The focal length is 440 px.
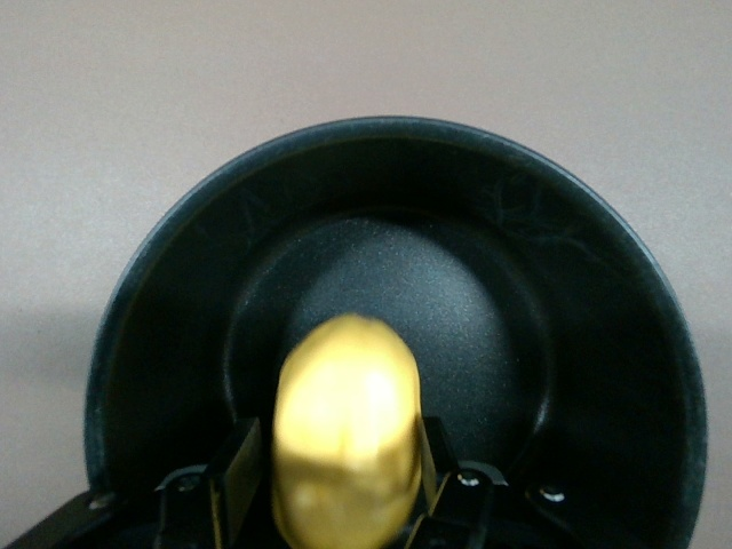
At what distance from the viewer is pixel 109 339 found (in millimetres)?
130

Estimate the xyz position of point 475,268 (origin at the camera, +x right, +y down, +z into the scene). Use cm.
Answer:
(5.0, -0.4, 20.6)

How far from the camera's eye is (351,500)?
5.30 inches

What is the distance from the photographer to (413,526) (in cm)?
15.9

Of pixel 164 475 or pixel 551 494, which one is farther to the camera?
pixel 164 475

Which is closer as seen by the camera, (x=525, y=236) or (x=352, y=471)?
(x=352, y=471)

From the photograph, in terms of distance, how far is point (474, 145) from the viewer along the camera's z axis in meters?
0.12

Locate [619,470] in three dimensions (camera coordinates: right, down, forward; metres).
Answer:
(0.084, 0.065, 0.146)

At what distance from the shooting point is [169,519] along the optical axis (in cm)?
9.7

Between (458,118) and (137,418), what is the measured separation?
0.605 feet

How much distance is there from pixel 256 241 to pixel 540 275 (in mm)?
124

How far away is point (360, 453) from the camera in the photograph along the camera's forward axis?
13.5 centimetres

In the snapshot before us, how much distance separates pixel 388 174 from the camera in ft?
0.53

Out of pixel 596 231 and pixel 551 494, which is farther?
pixel 596 231

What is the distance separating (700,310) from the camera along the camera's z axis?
7.99 inches

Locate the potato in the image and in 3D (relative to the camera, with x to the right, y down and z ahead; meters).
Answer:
[347, 412], at (-0.007, 0.042, 0.137)

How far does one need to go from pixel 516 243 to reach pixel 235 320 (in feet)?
0.43

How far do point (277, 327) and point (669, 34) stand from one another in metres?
0.23
